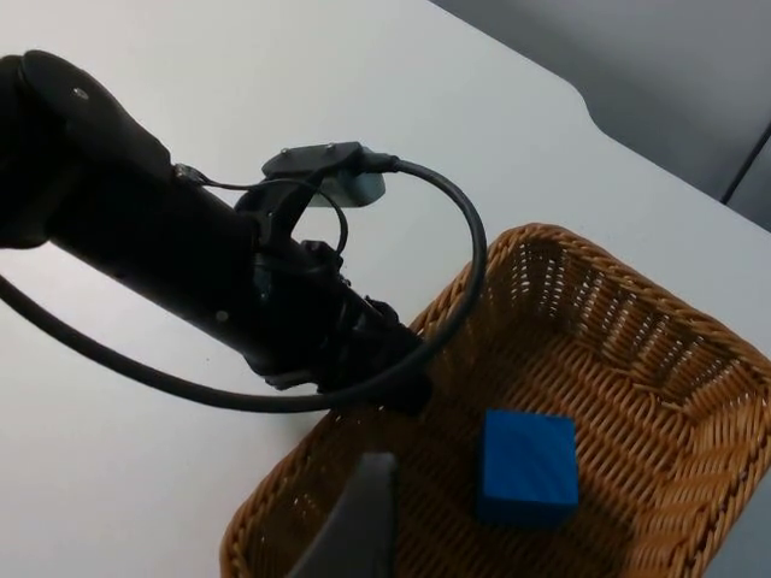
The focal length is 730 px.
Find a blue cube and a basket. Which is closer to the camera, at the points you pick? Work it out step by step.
Blue cube: pixel (528, 466), depth ≈ 38.4 cm
Basket: pixel (571, 336), depth ≈ 49.0 cm
Depths: 38.4 < 49.0
Closer: blue cube
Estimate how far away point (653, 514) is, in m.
0.422
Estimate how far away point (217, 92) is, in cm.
61.1
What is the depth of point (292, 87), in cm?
61.7
